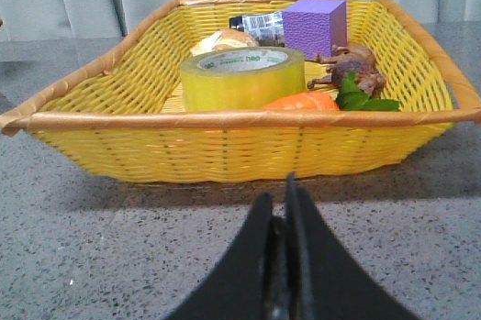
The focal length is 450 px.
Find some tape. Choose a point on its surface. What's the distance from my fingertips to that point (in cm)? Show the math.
Where the fingertips would meet: pixel (285, 225), depth ≈ 11.7 cm
Tape: pixel (244, 78), depth ≈ 35.3 cm
Ahead = object depth − fingertip depth = 35.3 − 11.7 = 23.6 cm
Right of the fingertips ≈ -2.6 cm
Down from the fingertips ≈ -5.0 cm
Straight-line distance = √(ahead² + right² + down²) = √(23.6² + (-2.6)² + (-5.0)²) = 24.3 cm
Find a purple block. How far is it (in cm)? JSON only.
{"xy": [316, 27], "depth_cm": 51.6}
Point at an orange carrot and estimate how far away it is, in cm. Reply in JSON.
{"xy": [300, 102], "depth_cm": 32.8}
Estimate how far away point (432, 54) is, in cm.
34.8
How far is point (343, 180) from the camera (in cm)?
31.5
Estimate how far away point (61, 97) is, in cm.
32.7
